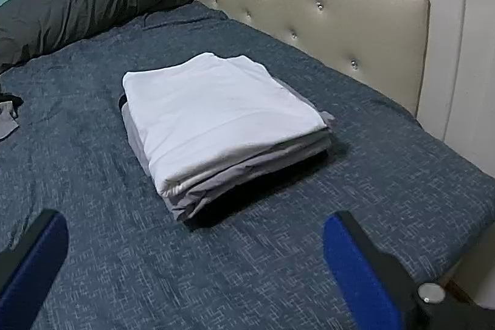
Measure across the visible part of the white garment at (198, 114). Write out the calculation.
Real size ≈ 22.8 cm
Endpoints: (139, 139), (277, 82)
Size in the image = √((277 - 139)² + (139 - 82)²) = 149 px
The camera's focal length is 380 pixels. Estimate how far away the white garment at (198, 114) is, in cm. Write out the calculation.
Distance from the camera = focal length · real size / size in the image = 380 · 22.8 / 149 = 58.1 cm
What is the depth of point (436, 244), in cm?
37.5
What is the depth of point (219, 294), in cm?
40.9
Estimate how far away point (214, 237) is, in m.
0.48
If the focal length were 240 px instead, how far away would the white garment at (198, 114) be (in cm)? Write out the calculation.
Distance from the camera = focal length · real size / size in the image = 240 · 22.8 / 149 = 36.7 cm
